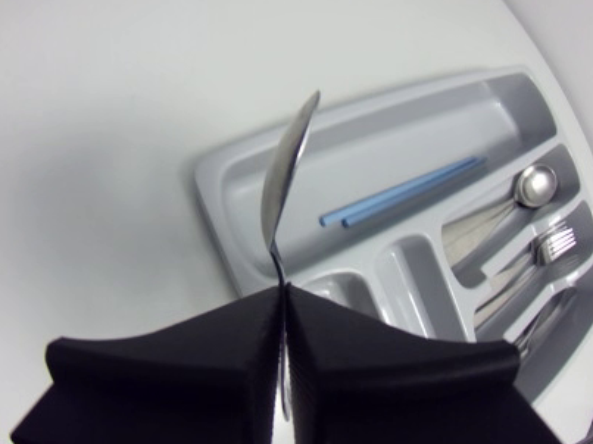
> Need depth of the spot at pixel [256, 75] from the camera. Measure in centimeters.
24.6 cm
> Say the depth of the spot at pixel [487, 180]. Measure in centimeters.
22.2 cm
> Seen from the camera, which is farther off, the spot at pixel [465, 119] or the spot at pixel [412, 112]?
the spot at pixel [465, 119]
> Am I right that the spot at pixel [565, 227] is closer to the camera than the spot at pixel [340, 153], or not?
nope
